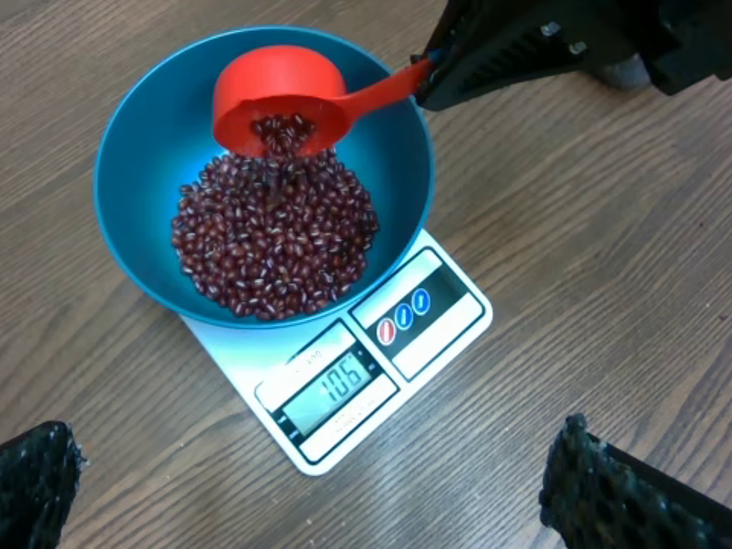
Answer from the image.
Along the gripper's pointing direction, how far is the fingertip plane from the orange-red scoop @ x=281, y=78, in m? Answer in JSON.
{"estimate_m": 0.147}
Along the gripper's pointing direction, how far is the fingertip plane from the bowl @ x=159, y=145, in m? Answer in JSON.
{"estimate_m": 0.217}
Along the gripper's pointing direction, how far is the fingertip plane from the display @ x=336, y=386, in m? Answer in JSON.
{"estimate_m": 0.162}
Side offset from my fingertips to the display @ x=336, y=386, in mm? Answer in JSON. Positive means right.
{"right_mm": 10}
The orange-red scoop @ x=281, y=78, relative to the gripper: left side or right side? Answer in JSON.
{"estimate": "left"}
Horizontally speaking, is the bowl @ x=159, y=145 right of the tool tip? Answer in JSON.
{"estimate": false}
